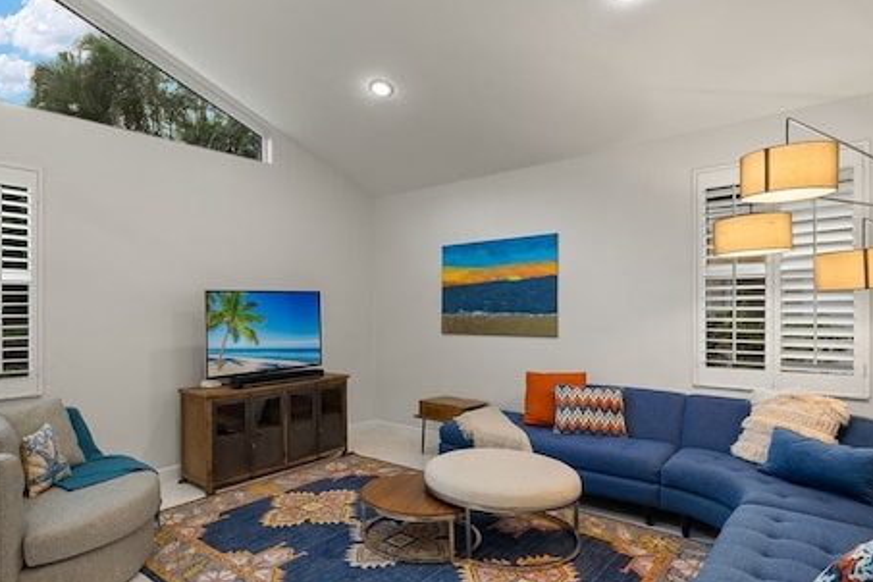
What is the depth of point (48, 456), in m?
2.826
